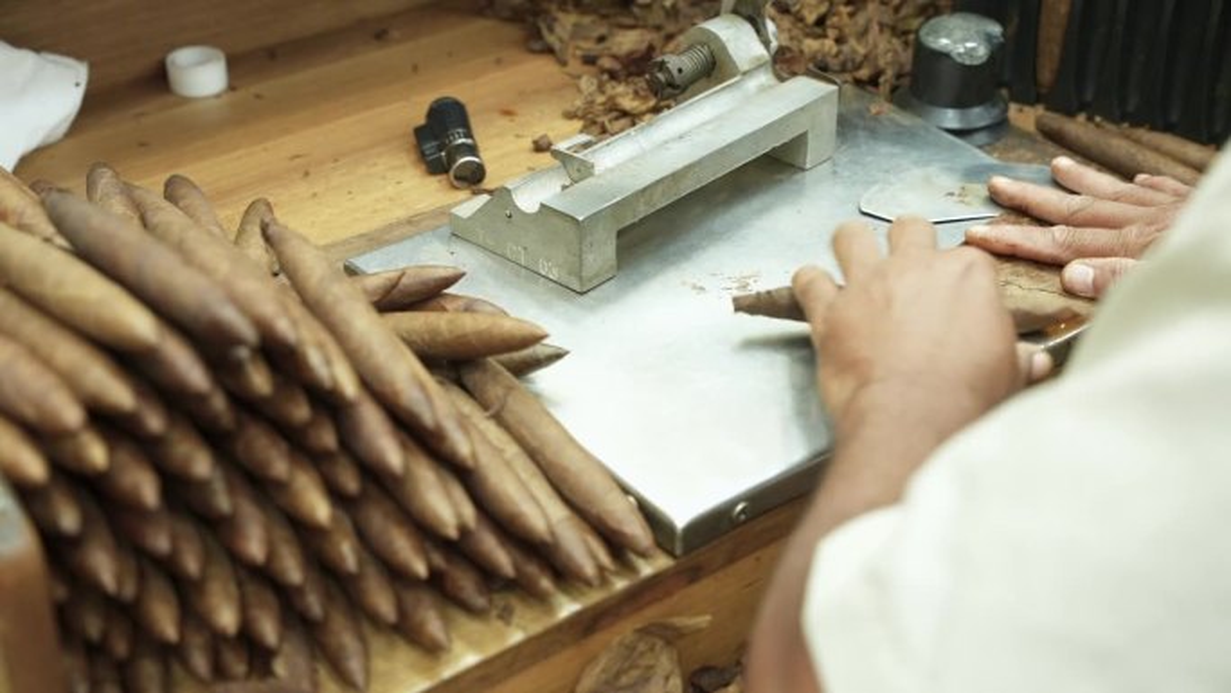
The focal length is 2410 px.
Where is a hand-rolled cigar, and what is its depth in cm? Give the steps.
Position in the image: (369, 342)
Edges: (269, 224), (467, 458)
Size in the image = √((467 − 269)² + (458 − 224)²) = 307 px
Physical size ≈ 14.8 cm
Depth = focal length × physical size / size in the image = 2410 × 14.8 / 307 = 116.2 cm
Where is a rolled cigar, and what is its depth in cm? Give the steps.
Position in the image: (152, 272)
Edges: (44, 195), (256, 344)
Size in the image = √((256 − 44)² + (344 − 195)²) = 259 px
Physical size ≈ 11.7 cm
Depth = focal length × physical size / size in the image = 2410 × 11.7 / 259 = 108.9 cm
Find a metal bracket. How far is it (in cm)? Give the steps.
Position in the image: (655, 162)
Edges: (490, 249), (814, 80)
Size in the image = √((814 − 490)² + (249 − 80)²) = 365 px
Physical size ≈ 21.5 cm
Depth = focal length × physical size / size in the image = 2410 × 21.5 / 365 = 142.0 cm
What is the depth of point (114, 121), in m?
1.653
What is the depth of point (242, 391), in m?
1.092
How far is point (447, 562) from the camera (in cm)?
117.9
